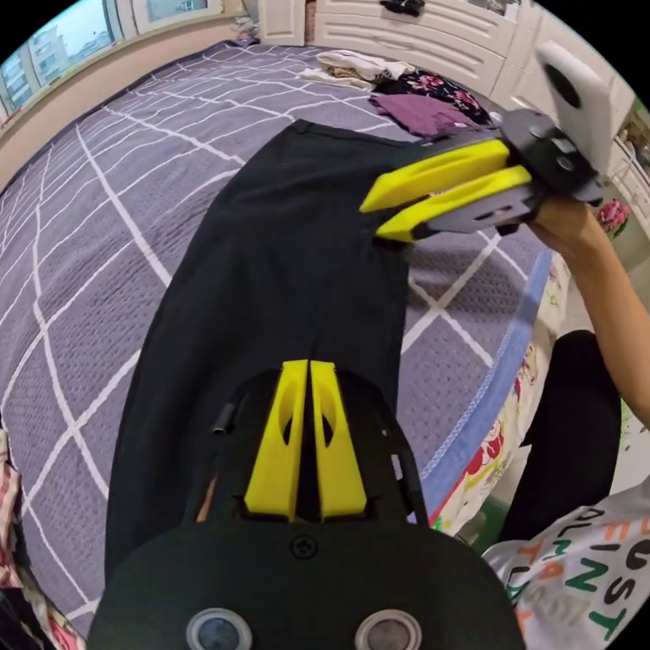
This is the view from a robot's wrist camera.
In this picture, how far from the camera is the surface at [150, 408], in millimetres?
approx. 174 mm
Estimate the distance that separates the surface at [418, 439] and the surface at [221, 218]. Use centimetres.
approx. 33.5 cm
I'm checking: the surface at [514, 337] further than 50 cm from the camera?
no
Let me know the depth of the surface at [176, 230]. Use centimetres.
approx. 28.2 cm
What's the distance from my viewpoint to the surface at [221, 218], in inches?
approx. 10.6 in
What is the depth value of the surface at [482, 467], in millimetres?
approx. 208 mm
